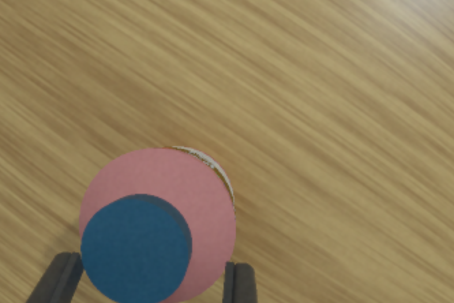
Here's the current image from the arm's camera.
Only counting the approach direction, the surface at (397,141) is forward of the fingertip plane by 5.1 inches.
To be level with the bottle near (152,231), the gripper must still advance 0.4 inches.
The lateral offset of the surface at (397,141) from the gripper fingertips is 4.1 inches right.
